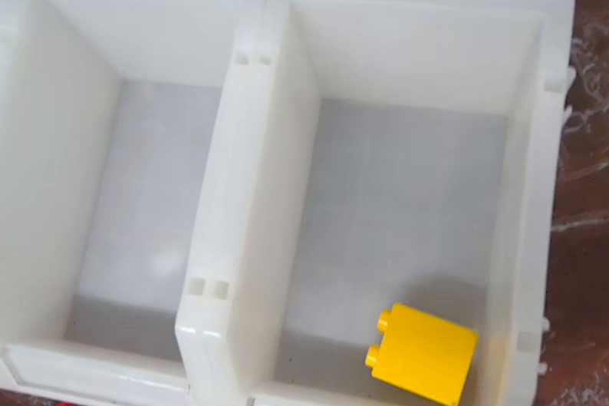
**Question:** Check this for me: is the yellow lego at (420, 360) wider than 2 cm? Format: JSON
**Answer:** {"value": true}

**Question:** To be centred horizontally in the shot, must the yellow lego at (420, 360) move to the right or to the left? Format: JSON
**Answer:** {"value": "left"}

